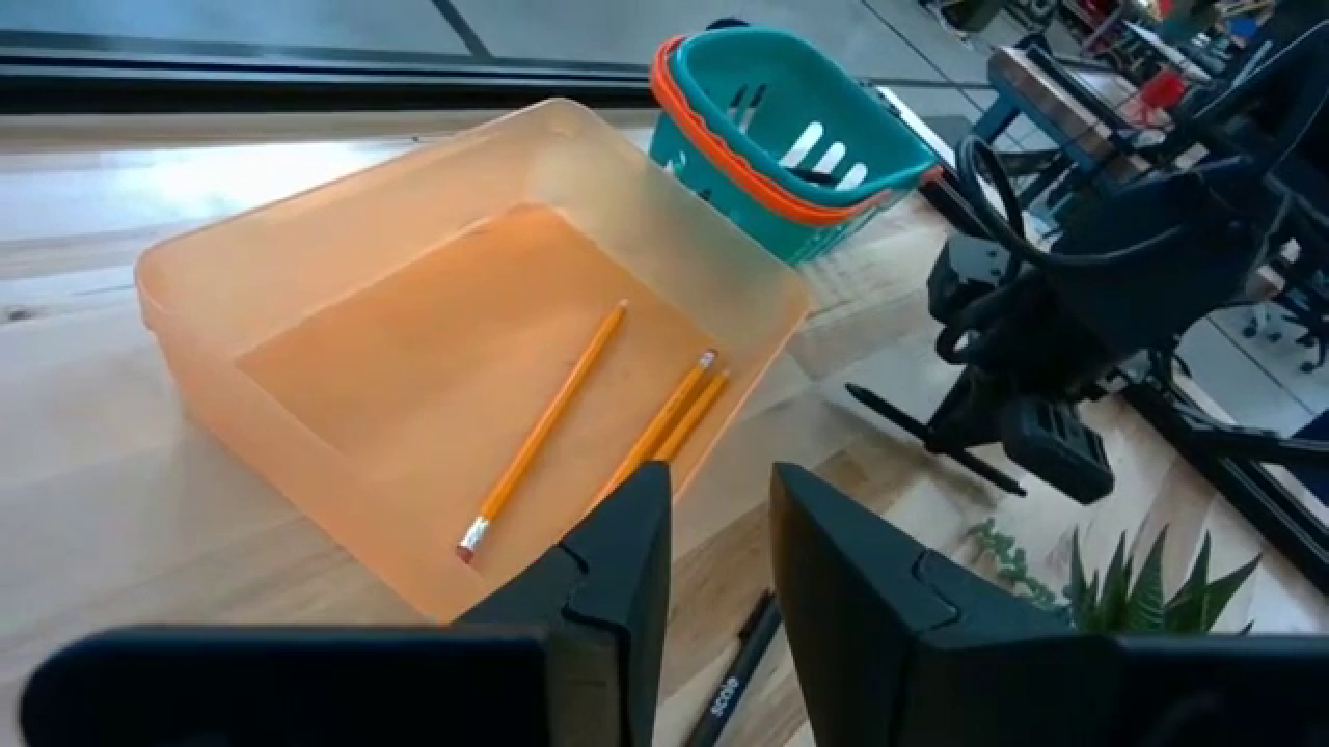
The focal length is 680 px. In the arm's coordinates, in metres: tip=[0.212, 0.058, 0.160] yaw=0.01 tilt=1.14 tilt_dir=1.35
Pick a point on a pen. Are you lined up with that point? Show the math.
Pen: at (731, 675)
Going straight down, the gripper lands: below the image
Offset right in the image: about 0.102 m
Offset up in the image: about 0.038 m
Image right, in the arm's axes = (cos(yaw), sin(yaw)) = (cos(0.01), sin(0.01)) = (1.000, 0.010)
Image up, in the arm's axes = (-sin(yaw), cos(yaw)) = (-0.010, 1.000)
Move = offset right * image right + offset up * image up = 0.102 * (1.000, 0.010) + 0.038 * (-0.010, 1.000) = (0.102, 0.039) m
New position = tip + move = (0.212, 0.058) + (0.102, 0.039) = (0.314, 0.097) m
Length of the move = sqrt(0.102^2 + 0.039^2) = 0.109 m
Lined up (within 0.02 m)? 0.109 >= 0.02, so no
